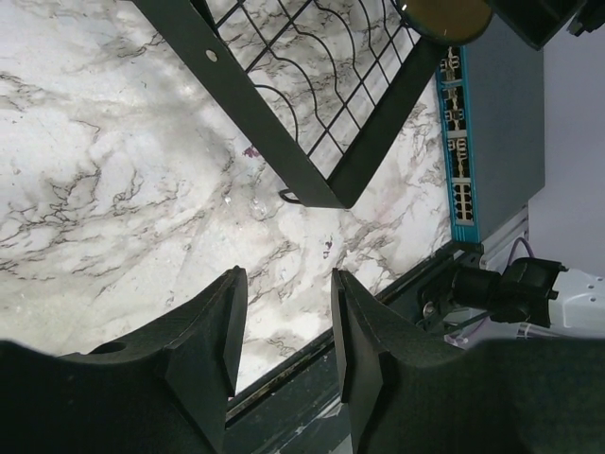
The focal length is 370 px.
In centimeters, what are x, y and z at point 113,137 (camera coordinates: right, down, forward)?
(-13.2, -6.5, 25.3)

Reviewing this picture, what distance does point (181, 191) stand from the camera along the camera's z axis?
28.9 cm

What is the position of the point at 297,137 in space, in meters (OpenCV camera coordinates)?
(-0.008, -0.089, 0.352)

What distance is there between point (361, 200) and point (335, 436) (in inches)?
11.22

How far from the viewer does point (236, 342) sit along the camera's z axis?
12.0 centimetres

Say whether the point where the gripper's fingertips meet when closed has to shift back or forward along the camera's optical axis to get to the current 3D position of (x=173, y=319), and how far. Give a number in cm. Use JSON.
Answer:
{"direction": "back", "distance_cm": 5.7}

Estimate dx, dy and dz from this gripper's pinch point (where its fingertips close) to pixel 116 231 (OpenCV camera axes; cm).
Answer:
(-12.7, -1.9, 11.1)

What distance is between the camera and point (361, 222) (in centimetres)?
43.5

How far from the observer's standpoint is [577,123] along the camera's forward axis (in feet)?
2.16

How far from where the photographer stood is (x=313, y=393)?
0.41 m

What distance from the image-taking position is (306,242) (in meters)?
0.38

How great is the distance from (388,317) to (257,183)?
0.26 m

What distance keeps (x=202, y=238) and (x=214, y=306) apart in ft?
0.70

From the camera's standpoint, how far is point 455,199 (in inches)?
21.94

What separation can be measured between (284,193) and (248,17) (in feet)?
0.49

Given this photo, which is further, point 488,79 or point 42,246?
point 488,79

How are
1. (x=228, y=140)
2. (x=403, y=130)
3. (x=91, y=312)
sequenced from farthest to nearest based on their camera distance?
1. (x=403, y=130)
2. (x=228, y=140)
3. (x=91, y=312)

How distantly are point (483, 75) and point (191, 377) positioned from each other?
565mm

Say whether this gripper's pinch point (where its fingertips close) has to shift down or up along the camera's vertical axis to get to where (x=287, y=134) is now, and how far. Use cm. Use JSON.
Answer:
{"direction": "up", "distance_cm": 8.6}

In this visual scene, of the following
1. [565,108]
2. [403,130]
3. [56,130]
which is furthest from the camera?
[565,108]

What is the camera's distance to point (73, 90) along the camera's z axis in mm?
234

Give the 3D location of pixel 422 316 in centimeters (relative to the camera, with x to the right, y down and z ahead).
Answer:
(17.0, 12.4, 54.0)

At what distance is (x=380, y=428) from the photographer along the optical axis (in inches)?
2.52

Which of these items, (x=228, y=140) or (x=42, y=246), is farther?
(x=228, y=140)

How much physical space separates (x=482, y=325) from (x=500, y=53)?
1.525ft

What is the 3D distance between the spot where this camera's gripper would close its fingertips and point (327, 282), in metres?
0.26

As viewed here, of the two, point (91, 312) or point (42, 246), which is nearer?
point (42, 246)
